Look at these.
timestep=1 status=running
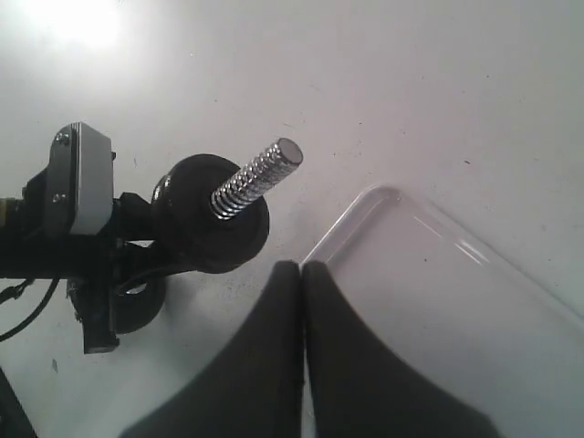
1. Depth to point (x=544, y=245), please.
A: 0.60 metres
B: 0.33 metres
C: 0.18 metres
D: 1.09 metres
B: 0.33 metres
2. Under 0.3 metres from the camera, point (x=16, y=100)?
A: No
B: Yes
A: No
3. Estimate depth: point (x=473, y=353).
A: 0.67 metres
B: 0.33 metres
B: 0.33 metres
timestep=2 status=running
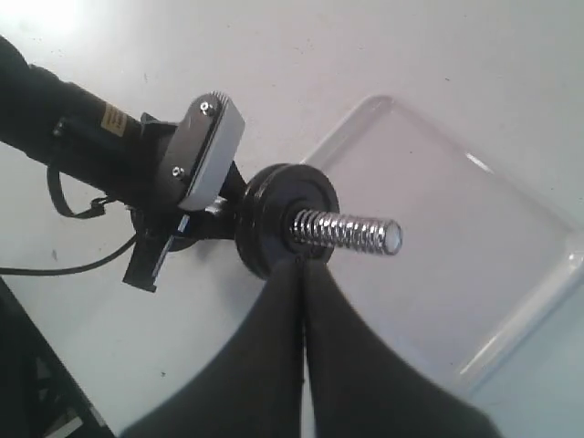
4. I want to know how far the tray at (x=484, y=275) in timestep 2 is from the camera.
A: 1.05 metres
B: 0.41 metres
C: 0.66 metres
B: 0.41 metres
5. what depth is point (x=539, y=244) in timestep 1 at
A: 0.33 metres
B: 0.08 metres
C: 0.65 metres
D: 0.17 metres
A: 0.33 metres
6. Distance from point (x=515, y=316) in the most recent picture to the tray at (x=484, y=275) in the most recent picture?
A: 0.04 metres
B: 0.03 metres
A: 0.04 metres
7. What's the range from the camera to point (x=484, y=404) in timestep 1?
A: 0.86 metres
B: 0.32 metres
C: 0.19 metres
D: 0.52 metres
B: 0.32 metres
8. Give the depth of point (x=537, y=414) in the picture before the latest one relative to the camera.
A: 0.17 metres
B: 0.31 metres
B: 0.31 metres
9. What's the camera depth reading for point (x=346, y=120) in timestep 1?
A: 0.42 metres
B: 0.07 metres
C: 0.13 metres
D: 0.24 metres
A: 0.42 metres
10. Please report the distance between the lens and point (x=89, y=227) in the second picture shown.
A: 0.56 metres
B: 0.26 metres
A: 0.56 metres
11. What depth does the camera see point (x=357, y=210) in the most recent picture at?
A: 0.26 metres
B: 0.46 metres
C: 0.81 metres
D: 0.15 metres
B: 0.46 metres
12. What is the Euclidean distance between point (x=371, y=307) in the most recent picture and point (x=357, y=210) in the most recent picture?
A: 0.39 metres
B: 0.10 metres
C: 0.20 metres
B: 0.10 metres
